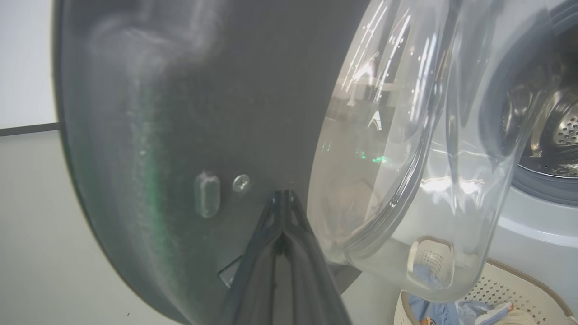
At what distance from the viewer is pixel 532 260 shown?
41.7cm

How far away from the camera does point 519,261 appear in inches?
17.02

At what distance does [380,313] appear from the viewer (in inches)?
19.19

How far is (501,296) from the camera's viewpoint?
46.0 cm

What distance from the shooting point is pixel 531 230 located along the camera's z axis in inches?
15.70

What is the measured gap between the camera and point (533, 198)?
0.385m

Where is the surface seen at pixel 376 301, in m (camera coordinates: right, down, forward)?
(0.207, 0.335, 0.509)

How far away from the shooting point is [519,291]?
431mm

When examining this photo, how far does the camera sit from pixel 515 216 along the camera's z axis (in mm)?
408

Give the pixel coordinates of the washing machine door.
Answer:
[157, 112]
